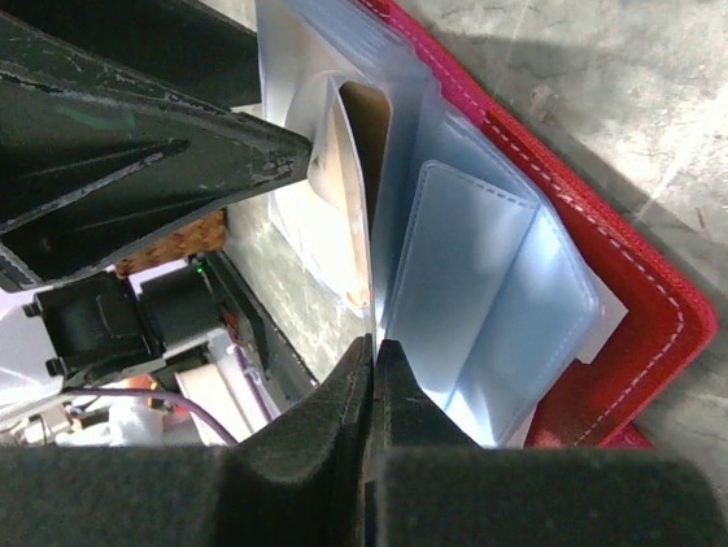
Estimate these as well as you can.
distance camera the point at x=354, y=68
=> 127 mm.
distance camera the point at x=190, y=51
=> 172 mm.
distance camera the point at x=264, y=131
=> 151 mm.
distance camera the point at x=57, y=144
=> 140 mm.
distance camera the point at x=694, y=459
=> 102 mm.
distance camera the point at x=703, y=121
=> 78 mm.
